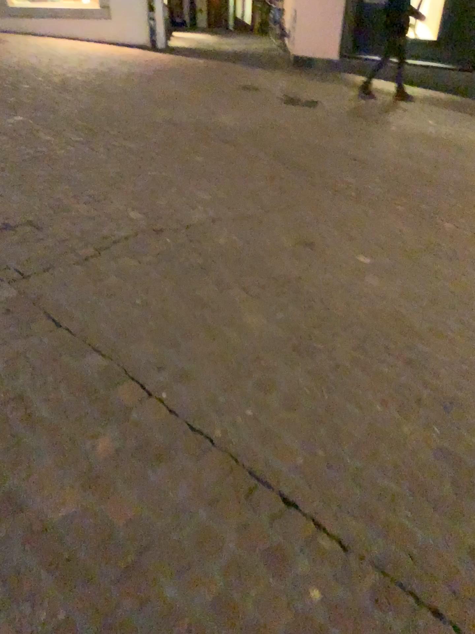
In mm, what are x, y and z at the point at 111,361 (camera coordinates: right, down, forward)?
(-459, 188, 1933)

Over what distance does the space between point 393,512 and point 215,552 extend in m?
0.54

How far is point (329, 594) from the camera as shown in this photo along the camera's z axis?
1288 millimetres

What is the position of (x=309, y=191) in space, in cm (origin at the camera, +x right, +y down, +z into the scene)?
(56, -92, 406)

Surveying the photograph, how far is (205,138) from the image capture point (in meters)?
4.97

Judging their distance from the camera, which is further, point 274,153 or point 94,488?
point 274,153

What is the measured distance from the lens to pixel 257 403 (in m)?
1.86

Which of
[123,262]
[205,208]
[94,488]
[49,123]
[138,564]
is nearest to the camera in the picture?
[138,564]

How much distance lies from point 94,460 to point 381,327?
1444mm

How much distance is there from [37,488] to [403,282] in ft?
7.02

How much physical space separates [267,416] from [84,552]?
0.74 meters

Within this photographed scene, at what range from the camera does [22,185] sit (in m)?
3.36

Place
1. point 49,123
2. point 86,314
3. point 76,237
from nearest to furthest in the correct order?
point 86,314 < point 76,237 < point 49,123

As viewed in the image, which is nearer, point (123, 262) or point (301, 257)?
point (123, 262)

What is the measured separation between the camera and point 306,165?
468 centimetres

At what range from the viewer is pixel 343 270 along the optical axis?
9.54ft

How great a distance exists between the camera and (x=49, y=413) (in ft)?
5.54

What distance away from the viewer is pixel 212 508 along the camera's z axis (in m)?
1.46

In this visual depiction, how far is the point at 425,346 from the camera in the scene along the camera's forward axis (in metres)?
2.33

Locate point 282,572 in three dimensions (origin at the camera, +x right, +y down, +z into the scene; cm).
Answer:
(11, 66, 133)

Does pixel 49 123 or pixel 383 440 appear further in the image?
pixel 49 123

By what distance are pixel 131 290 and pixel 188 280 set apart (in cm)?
30

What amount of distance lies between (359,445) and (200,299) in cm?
100
